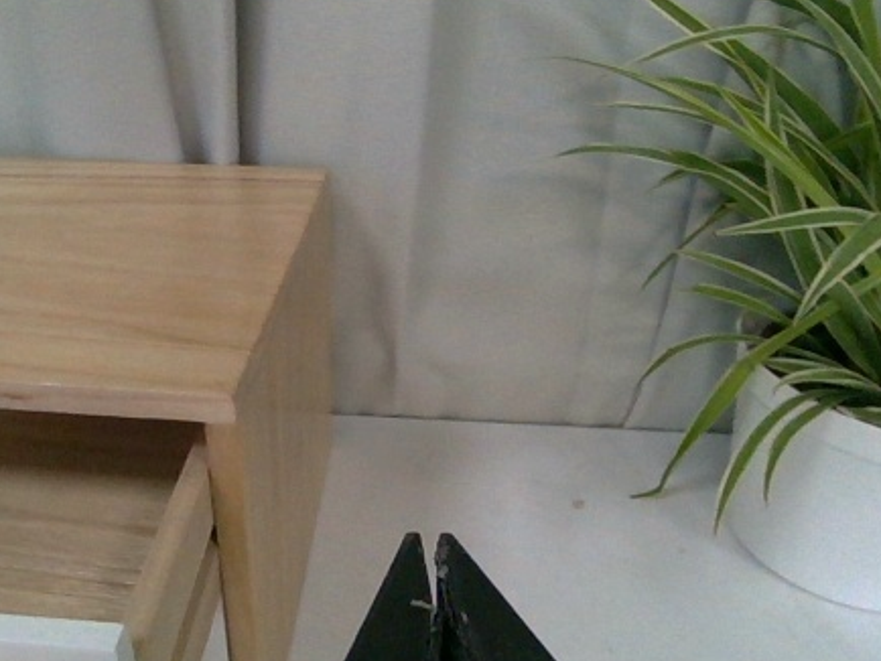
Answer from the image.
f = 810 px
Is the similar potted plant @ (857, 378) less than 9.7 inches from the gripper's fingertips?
No
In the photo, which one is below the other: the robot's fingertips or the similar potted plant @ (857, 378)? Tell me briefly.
In the photo, the robot's fingertips are below the similar potted plant @ (857, 378).
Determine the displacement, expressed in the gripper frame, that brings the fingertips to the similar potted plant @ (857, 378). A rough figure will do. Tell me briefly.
Move 10 inches right, 5 inches down and 11 inches forward.
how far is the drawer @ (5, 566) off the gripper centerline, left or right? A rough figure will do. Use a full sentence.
The left/right displacement of the drawer @ (5, 566) relative to the tool tip is 6 inches left.
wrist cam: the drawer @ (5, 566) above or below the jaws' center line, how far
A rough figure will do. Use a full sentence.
On the wrist cam picture, the drawer @ (5, 566) is away from where the fingers aim, vertically, by 6 inches down.
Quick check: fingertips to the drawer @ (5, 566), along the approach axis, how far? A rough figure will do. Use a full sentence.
In the pointing direction, the distance still to close between the jaws and the drawer @ (5, 566) is 6 inches.
